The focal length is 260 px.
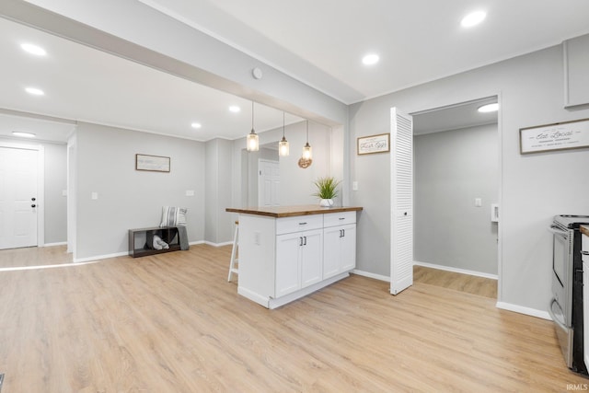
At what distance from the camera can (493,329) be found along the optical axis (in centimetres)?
221

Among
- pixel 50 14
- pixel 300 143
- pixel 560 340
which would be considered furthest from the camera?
pixel 300 143

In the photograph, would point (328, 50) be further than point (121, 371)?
Yes

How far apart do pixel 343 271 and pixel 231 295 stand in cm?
145

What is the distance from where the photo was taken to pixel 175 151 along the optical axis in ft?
18.9

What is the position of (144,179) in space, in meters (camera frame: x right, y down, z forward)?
(-3.07, -0.34, 5.29)

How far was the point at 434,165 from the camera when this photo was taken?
4305 millimetres

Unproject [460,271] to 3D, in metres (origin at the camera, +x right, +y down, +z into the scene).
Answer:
(2.57, 1.17, 4.02)

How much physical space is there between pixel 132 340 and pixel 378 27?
3.20 meters

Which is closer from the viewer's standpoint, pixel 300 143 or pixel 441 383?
pixel 441 383

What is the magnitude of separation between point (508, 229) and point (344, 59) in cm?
234

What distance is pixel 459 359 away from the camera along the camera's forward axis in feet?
5.93

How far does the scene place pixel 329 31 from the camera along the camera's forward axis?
7.21ft

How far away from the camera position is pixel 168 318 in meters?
2.41

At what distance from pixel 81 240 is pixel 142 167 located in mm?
1658

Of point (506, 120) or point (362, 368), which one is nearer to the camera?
point (362, 368)

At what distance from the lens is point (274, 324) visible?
7.58ft

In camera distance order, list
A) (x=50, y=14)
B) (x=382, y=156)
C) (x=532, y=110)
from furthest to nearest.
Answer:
1. (x=382, y=156)
2. (x=532, y=110)
3. (x=50, y=14)

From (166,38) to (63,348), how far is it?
2429 mm

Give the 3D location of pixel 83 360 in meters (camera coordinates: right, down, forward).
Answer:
(-1.47, 1.14, 1.81)

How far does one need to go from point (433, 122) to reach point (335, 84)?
1.65m

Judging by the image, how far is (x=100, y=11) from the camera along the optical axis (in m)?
1.61

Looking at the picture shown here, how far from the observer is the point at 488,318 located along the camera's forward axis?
240 centimetres
